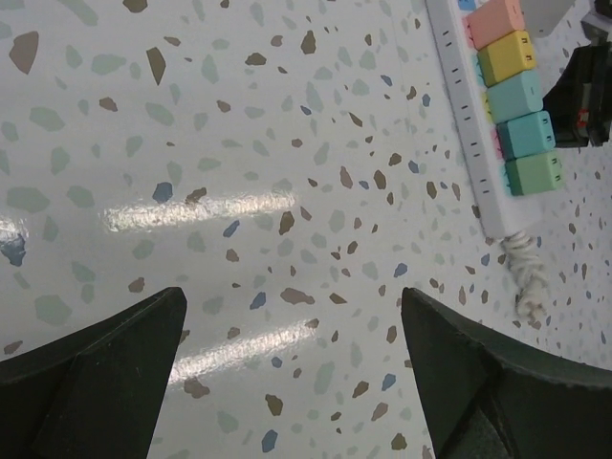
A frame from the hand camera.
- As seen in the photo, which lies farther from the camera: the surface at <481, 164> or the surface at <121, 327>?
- The surface at <481, 164> is deeper.
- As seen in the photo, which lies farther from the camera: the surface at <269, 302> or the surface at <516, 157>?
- The surface at <516, 157> is deeper.
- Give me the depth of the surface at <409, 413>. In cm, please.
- It's roughly 34.7cm from the lens.
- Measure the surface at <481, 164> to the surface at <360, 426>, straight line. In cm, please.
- Best guess: 29.9cm.
